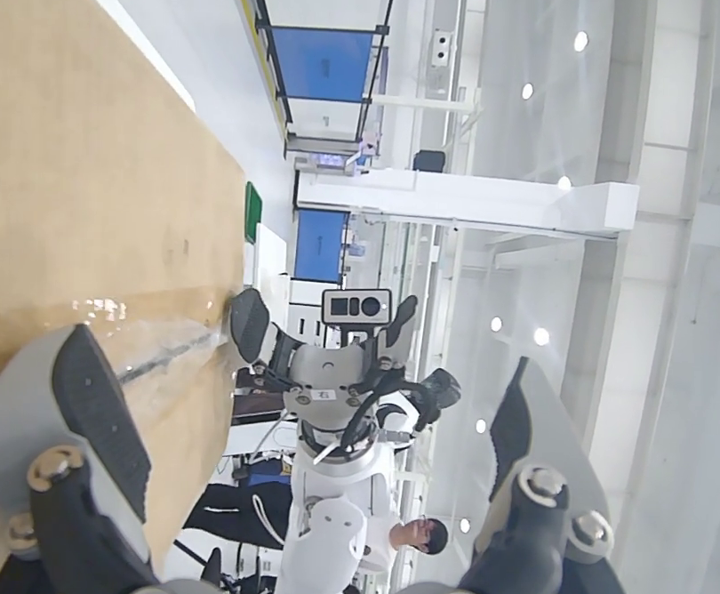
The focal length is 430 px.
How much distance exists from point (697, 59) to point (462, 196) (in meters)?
2.753

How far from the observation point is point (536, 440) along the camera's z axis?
9.4cm

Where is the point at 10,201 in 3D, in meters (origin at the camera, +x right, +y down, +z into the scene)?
(-0.080, -0.023, 0.089)

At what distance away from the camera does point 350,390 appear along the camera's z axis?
1.011ft

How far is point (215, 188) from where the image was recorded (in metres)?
0.258

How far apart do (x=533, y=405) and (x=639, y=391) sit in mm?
5915

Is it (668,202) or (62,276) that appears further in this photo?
(668,202)

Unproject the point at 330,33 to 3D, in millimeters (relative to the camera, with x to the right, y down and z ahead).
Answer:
(-259, -2225, 3743)

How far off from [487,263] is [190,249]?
6.929m

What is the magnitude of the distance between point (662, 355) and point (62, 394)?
237.29 inches

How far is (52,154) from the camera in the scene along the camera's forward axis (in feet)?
0.339

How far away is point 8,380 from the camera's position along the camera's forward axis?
0.075m

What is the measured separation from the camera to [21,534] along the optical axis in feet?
0.218

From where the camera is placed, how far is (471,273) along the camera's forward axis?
6.849 meters

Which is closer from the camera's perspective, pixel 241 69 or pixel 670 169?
pixel 241 69

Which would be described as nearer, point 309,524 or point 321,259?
point 309,524

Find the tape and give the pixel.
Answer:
(150,355)

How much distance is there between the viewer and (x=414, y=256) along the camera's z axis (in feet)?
23.607
